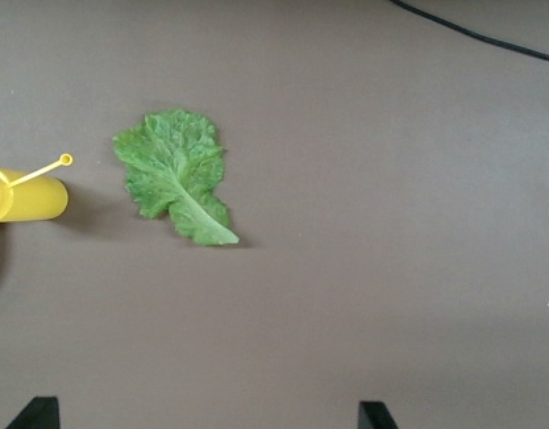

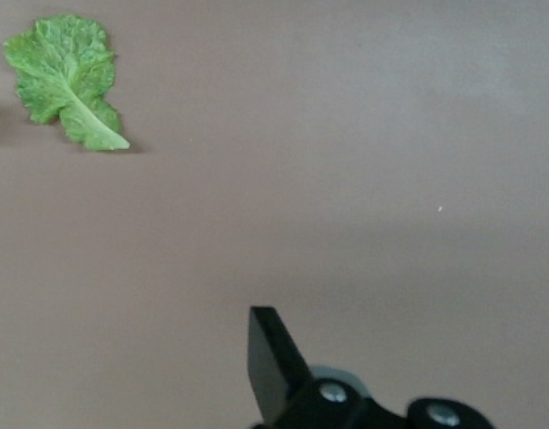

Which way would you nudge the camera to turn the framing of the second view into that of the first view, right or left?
left
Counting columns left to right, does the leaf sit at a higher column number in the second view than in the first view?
no
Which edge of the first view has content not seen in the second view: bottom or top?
top
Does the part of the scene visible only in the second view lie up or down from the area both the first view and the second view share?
down
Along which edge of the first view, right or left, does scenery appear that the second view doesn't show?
left
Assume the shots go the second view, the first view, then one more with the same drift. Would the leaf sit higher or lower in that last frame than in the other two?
lower
